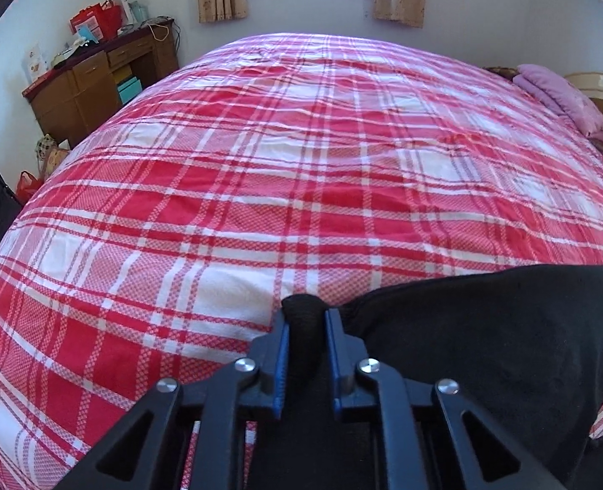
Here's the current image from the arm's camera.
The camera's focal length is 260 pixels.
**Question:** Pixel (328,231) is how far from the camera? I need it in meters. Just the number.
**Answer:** 0.176

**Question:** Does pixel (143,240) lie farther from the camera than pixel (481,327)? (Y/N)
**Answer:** Y.

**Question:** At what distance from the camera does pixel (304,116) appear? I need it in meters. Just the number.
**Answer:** 0.280

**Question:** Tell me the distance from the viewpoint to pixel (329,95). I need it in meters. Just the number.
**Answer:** 0.328

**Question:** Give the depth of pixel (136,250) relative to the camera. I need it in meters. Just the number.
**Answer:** 0.154

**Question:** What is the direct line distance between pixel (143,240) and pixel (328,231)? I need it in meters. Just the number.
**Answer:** 0.132

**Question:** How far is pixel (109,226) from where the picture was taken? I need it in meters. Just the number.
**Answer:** 0.163

